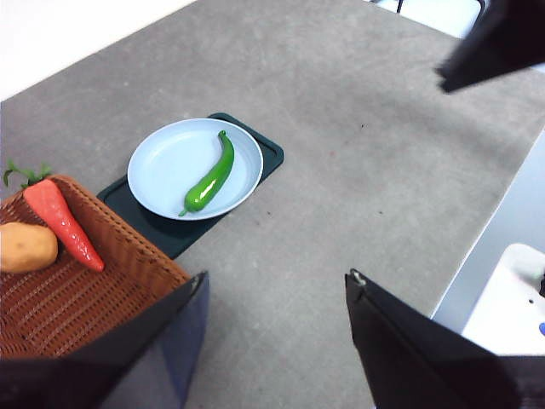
Question: Could you estimate how far the dark tray at pixel (173,236) is from the fingertips of the gripper?
Answer: 43.8 centimeters

Question: Could you estimate how far the basket at pixel (57,307) is from the fingertips of the gripper?
Answer: 43.9 centimeters

